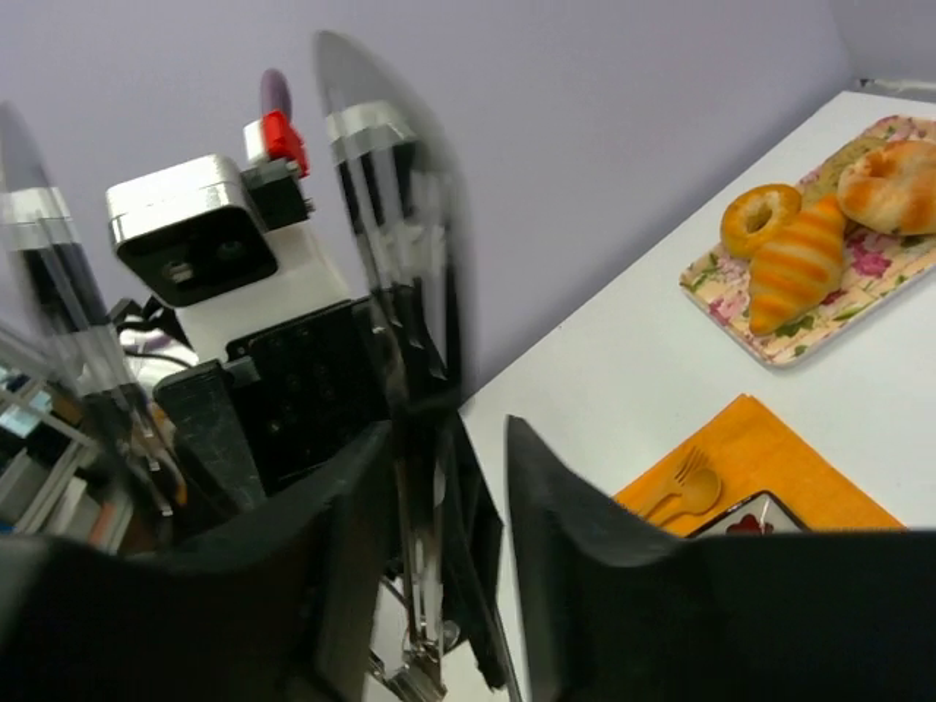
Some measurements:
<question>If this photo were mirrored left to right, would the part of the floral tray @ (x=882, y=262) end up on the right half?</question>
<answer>no</answer>
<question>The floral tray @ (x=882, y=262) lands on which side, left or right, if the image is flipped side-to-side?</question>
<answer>left</answer>
